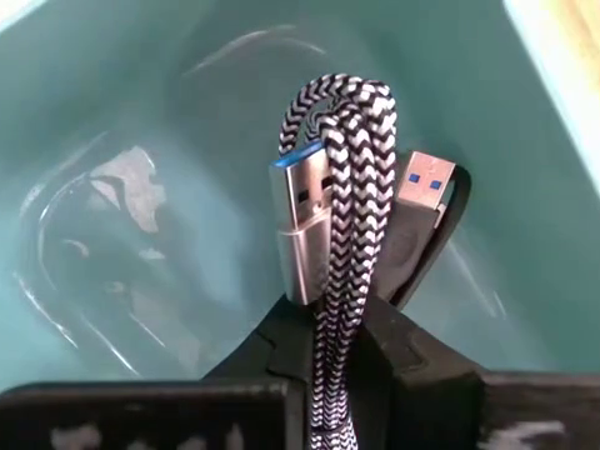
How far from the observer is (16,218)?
0.112 m

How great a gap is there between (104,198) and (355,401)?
87 millimetres

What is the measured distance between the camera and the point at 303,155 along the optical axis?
2.72 inches

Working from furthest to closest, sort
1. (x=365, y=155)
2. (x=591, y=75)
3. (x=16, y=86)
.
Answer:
1. (x=591, y=75)
2. (x=16, y=86)
3. (x=365, y=155)

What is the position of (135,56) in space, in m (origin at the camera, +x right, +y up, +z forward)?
(-0.046, 0.047, 0.111)

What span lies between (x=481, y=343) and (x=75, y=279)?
0.469 ft

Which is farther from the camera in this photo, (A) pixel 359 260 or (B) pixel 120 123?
(B) pixel 120 123

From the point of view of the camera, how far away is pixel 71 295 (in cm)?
11.7

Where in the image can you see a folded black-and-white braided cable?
(335,188)

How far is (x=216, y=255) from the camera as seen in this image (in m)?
0.124

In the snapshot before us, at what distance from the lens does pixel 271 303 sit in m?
0.131

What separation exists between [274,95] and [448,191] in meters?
0.065

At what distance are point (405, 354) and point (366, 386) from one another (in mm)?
10

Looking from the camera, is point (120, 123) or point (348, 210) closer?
point (348, 210)

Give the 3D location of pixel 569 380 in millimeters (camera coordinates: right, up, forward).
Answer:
(24, -14, 36)

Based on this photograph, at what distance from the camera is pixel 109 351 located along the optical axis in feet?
0.399

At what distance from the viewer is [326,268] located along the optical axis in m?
0.077

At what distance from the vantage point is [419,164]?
0.131 meters
